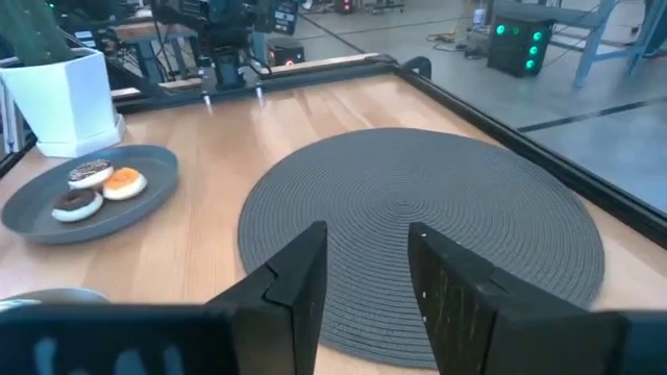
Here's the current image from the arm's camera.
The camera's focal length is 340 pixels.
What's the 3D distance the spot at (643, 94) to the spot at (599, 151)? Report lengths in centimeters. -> I get 127.7 centimeters.
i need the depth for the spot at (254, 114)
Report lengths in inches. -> Roughly 25.3 inches.
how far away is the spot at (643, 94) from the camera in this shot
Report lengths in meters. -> Depth: 2.877 meters.
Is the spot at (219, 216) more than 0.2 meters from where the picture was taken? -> yes
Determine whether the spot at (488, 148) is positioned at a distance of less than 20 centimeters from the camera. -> no
